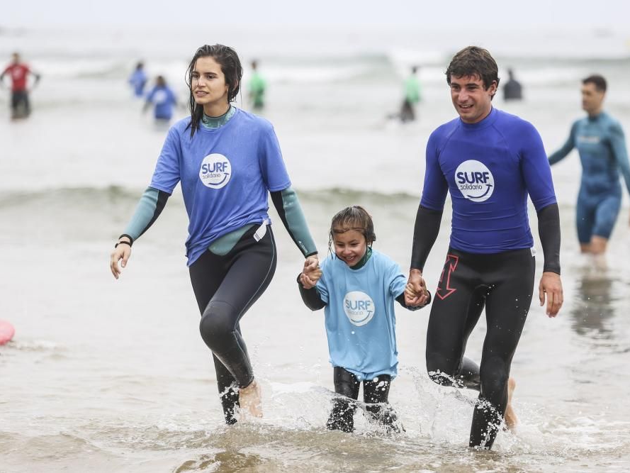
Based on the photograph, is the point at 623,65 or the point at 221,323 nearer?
the point at 221,323

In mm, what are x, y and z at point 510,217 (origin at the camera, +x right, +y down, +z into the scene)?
(910, -89, 4367)

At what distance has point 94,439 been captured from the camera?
4782mm

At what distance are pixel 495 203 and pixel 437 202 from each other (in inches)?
13.2

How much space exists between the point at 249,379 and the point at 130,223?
97cm

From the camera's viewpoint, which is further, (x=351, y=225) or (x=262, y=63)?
(x=262, y=63)

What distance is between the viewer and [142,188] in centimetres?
1629

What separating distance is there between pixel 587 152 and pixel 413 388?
372 cm

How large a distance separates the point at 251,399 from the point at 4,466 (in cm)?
121

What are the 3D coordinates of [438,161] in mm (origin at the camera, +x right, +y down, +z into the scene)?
(587, -358, 4470)

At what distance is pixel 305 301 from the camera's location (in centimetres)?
460

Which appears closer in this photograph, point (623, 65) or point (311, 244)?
point (311, 244)

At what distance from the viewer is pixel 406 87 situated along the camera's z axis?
28.2 metres

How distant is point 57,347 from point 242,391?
2571mm

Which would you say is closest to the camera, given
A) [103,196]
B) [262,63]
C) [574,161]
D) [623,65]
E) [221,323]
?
[221,323]

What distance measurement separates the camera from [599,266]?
31.8ft

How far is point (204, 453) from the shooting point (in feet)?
15.0

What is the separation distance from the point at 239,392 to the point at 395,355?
815mm

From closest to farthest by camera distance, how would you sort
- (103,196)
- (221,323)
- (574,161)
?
1. (221,323)
2. (103,196)
3. (574,161)

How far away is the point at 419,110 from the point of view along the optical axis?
33891 millimetres

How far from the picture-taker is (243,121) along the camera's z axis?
14.9ft

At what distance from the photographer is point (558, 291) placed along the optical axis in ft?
13.6

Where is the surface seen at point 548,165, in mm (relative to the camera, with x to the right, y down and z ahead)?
(1085, -330, 4367)
